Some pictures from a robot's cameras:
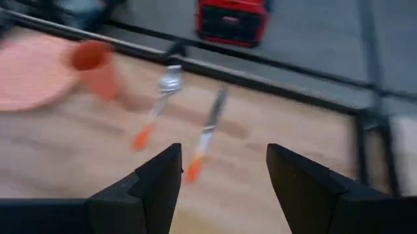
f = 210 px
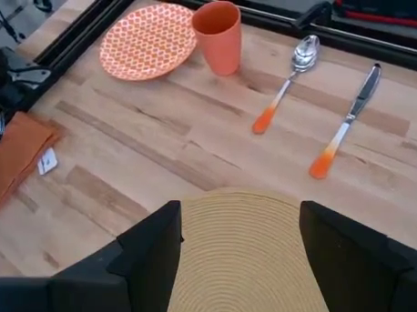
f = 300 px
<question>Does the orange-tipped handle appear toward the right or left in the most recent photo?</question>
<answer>Right.</answer>
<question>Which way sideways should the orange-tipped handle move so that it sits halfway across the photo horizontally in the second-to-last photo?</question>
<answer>Right.</answer>
